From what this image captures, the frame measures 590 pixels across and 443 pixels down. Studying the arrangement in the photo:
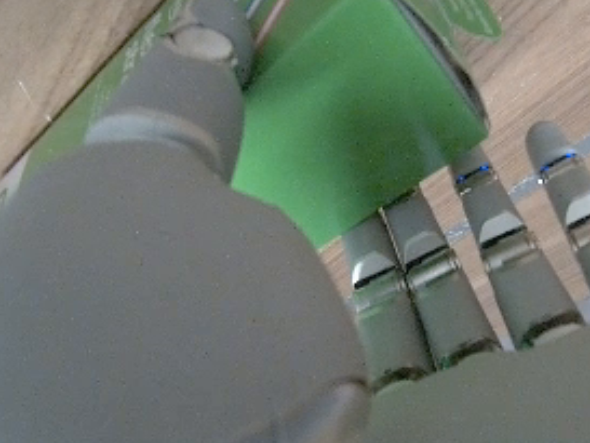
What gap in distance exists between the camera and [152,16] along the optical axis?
0.193 m

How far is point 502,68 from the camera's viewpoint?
0.218m

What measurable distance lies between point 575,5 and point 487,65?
4.5cm

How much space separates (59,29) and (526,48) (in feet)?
0.621

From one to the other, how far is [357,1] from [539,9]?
141 millimetres

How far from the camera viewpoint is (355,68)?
0.106m

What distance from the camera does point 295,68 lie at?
0.108 m

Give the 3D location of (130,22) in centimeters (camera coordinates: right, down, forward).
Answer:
(-5.6, -6.6, 19.6)

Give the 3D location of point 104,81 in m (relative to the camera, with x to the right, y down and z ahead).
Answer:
(-0.066, -0.047, 0.199)

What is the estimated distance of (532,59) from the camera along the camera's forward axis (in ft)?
0.704

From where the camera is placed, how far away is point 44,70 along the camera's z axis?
211 millimetres

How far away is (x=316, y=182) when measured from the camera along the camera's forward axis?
13.0cm

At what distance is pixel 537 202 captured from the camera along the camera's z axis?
0.313 m

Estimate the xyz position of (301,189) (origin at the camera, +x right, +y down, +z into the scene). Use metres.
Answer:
(0.003, -0.008, 0.132)

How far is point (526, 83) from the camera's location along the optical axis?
0.743 feet
